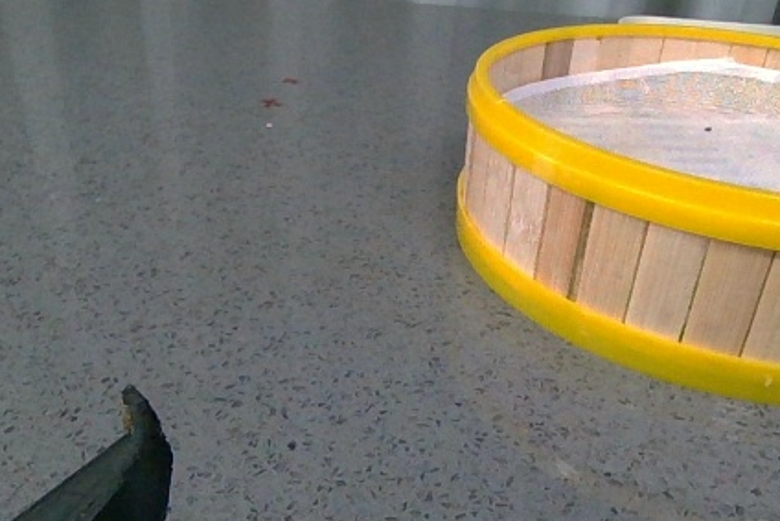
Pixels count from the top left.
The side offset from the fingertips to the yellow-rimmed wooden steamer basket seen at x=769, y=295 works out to 9.6 centimeters right.
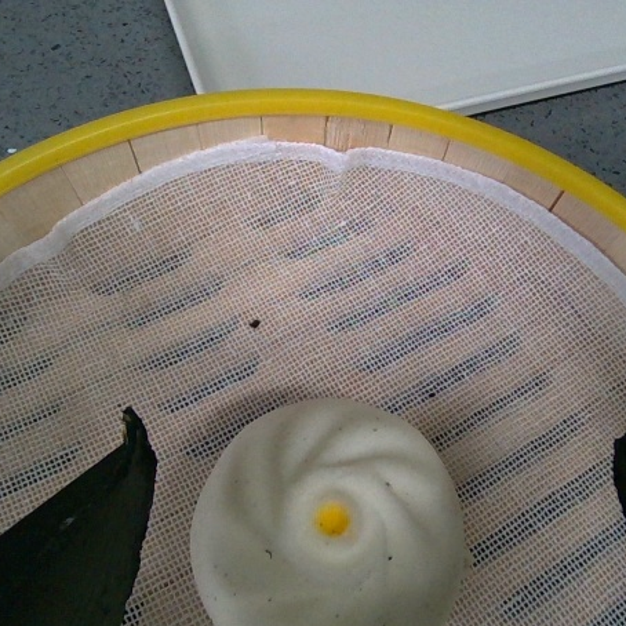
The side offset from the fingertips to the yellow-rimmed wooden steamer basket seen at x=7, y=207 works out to 8.5 centimeters left.
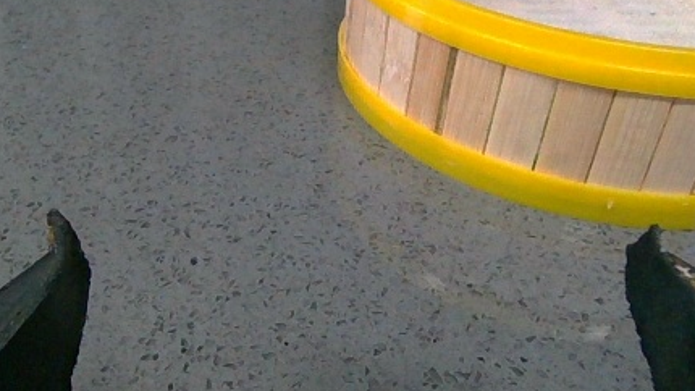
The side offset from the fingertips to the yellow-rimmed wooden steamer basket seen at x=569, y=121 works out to 8.3 centimeters right.
